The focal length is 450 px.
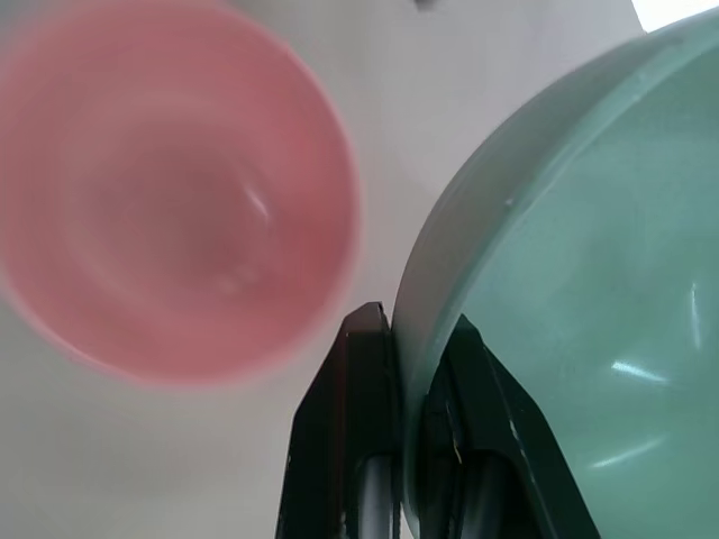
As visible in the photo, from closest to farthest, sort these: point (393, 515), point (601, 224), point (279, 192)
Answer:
point (393, 515)
point (601, 224)
point (279, 192)

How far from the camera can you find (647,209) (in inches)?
4.55

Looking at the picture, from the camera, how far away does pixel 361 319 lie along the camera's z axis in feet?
0.264

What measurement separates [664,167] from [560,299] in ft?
0.136

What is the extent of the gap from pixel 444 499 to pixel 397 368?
0.020m

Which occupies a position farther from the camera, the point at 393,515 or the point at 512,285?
the point at 512,285

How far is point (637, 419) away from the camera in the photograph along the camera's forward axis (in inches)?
5.50

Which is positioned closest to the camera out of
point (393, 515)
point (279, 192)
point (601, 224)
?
point (393, 515)

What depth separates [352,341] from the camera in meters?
0.073

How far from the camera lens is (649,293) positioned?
0.128 m

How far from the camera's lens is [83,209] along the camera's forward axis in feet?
0.584

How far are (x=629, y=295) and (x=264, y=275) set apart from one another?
0.503 feet

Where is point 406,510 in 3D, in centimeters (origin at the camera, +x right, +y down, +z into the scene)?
(0.8, 3.9, 7.0)

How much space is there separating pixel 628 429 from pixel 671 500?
0.024 m

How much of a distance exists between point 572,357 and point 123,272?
17.3 centimetres

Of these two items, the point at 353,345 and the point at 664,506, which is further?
the point at 664,506

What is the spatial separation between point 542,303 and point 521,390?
59 millimetres

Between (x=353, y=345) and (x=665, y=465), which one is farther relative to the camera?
(x=665, y=465)

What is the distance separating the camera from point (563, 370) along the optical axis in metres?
0.131

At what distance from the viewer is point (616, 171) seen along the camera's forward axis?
0.108m

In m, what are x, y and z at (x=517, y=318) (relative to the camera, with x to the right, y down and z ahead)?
(0.044, 0.013, 0.120)

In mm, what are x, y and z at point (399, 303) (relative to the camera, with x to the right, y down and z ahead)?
(8, 6, 80)

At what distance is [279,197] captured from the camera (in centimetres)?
22.0
